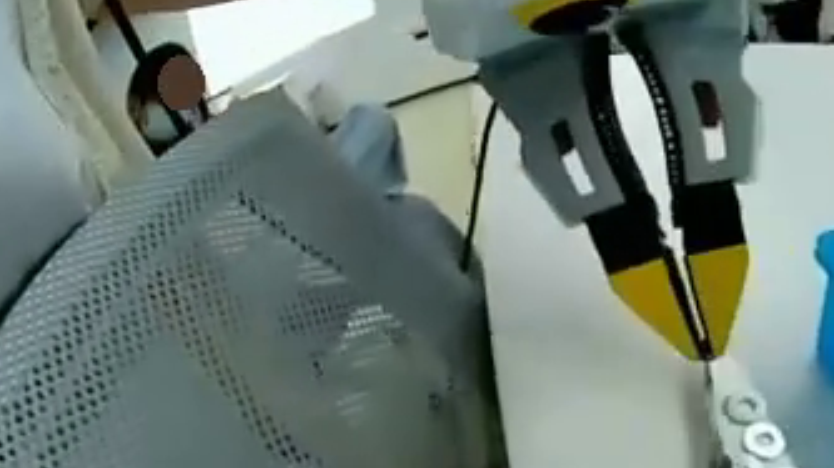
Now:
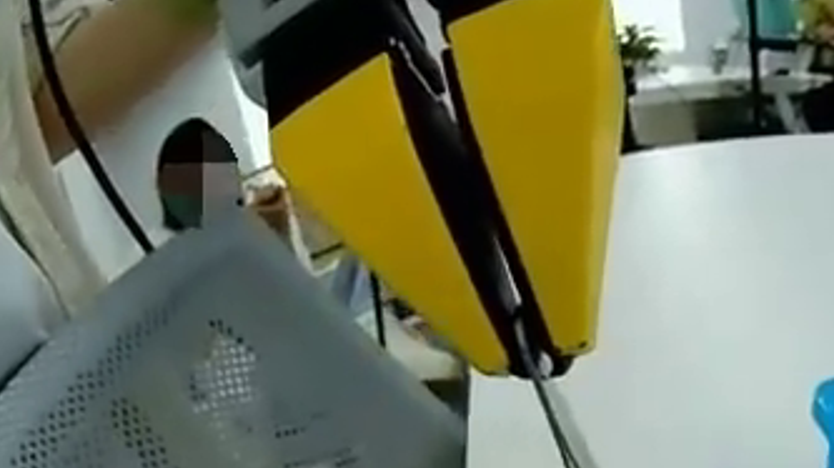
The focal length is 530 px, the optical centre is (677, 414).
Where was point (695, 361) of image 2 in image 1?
hidden
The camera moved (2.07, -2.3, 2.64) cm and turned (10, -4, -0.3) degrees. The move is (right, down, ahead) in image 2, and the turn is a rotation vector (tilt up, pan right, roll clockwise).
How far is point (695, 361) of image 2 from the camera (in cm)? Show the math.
Match in image 1: hidden, so can't triangulate
Depth ≈ 26.3 cm
